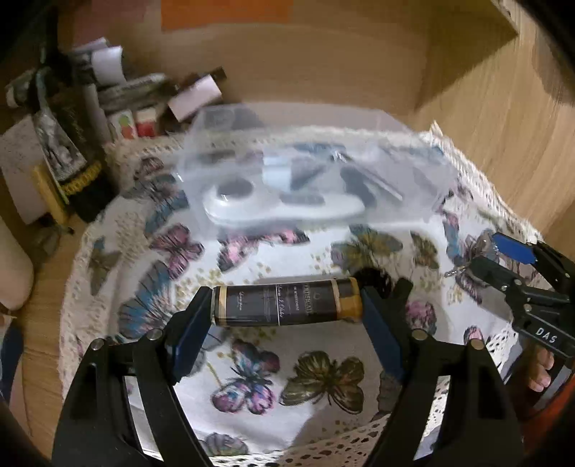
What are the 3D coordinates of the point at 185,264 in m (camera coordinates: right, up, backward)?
(-0.083, -0.026, -0.165)

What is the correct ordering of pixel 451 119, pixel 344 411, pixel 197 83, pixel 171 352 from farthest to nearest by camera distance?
pixel 451 119
pixel 197 83
pixel 344 411
pixel 171 352

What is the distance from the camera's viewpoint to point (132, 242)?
0.174 metres

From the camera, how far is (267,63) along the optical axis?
0.286 meters

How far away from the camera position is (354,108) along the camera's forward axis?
0.264 meters

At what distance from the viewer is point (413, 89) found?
360 millimetres

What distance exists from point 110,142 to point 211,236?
197 millimetres

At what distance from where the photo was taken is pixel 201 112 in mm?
216

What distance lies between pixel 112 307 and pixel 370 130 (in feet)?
1.283

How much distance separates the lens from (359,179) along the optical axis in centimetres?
16.4

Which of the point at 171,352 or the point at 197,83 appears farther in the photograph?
the point at 197,83

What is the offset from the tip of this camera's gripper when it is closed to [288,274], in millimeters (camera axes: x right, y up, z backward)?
(0, 2, -38)

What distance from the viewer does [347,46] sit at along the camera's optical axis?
0.280m

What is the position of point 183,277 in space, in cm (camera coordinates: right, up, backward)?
(-8.2, -3.5, -15.8)

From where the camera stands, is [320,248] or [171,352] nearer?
[171,352]

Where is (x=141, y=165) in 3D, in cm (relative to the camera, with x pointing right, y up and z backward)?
(-19.2, 8.8, -23.5)

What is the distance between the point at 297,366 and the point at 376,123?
1.069 ft

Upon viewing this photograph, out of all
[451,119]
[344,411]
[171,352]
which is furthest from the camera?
[451,119]

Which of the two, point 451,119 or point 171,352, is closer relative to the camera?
point 171,352

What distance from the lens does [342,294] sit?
108 mm

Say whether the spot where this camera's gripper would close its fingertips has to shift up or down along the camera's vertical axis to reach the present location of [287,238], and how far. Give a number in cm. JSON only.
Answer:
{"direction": "up", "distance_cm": 3.0}

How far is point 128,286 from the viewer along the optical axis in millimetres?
144

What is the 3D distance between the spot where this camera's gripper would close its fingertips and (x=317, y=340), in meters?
0.043

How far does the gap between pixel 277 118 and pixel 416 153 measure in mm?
184

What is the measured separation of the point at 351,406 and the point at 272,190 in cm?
16.0

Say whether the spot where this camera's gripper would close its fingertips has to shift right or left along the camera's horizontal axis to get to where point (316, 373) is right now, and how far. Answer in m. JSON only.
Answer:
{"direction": "right", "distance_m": 0.018}

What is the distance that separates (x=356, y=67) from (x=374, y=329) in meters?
0.430
